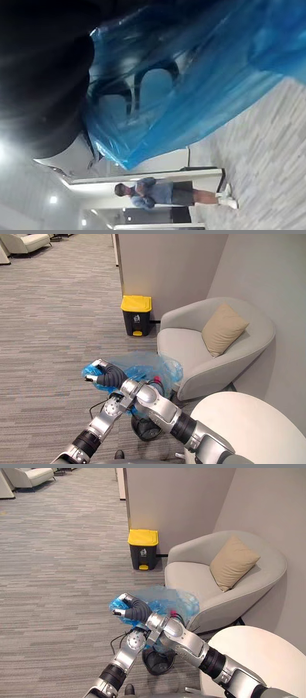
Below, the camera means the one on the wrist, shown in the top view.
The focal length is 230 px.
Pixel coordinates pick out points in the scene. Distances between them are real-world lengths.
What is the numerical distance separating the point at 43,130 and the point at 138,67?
4.6 cm

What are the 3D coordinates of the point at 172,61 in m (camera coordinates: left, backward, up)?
(-0.007, -0.088, 0.019)

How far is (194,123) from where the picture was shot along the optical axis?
11.1cm

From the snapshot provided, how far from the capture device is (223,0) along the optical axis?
8.5 centimetres

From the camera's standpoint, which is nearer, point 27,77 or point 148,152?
point 27,77

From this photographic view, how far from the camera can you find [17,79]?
7.1cm

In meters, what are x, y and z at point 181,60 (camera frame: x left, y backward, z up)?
(-0.010, -0.088, 0.019)

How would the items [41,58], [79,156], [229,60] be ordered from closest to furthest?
[41,58], [229,60], [79,156]

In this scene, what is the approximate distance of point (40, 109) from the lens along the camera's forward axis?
8.3cm

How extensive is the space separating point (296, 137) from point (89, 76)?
1.81m

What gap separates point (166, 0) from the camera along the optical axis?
0.08 metres

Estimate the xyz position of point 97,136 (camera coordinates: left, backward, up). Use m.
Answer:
(0.023, -0.097, -0.009)

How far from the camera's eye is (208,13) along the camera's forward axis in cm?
8.3

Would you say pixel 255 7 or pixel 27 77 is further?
pixel 255 7

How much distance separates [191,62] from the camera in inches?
3.49

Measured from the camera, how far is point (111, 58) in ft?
0.28

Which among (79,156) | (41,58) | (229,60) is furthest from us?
(79,156)

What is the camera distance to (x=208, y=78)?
9.1 centimetres

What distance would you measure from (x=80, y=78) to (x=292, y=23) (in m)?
0.09

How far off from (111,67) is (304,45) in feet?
0.26

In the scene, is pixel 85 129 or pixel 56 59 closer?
pixel 56 59
